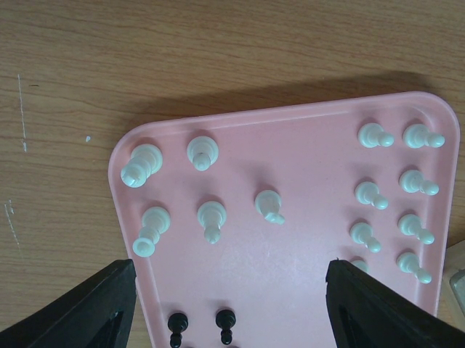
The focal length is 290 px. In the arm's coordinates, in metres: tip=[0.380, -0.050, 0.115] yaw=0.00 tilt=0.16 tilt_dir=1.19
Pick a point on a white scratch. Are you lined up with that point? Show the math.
White scratch: at (23, 141)
Spot straight below the gripper: (223, 185)
Error right in the picture: about -0.126 m
Error up in the picture: about 0.032 m
Picture right, in the arm's axes = (cos(yaw), sin(yaw)) = (cos(0.00), sin(0.00)) = (1.000, 0.000)
Picture up, in the arm's axes = (-sin(yaw), cos(yaw)) = (0.000, 1.000)
Move = error right * picture right + error up * picture up = -0.126 * (1.000, 0.000) + 0.032 * (0.000, 1.000) = (-0.126, 0.032) m
Target = tip + move = (0.380, -0.050) + (-0.126, 0.032) = (0.254, -0.018) m
Length of the move = sqrt((-0.126)^2 + 0.032^2) = 0.130 m
Lined up (within 0.02 m)? 0.130 >= 0.02, so no
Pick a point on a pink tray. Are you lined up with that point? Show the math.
Pink tray: at (264, 271)
Spot straight below the gripper: (223, 185)
Error right in the picture: about 0.030 m
Error up in the picture: about -0.069 m
Picture right, in the arm's axes = (cos(yaw), sin(yaw)) = (cos(0.00), sin(0.00)) = (1.000, 0.000)
Picture up, in the arm's axes = (-sin(yaw), cos(yaw)) = (0.000, 1.000)
Move = error right * picture right + error up * picture up = 0.030 * (1.000, 0.000) + (-0.069) * (0.000, 1.000) = (0.030, -0.069) m
Target = tip + move = (0.380, -0.050) + (0.030, -0.069) = (0.410, -0.119) m
Length of the move = sqrt(0.030^2 + (-0.069)^2) = 0.075 m
Lined up (within 0.02 m)? 0.075 >= 0.02, so no
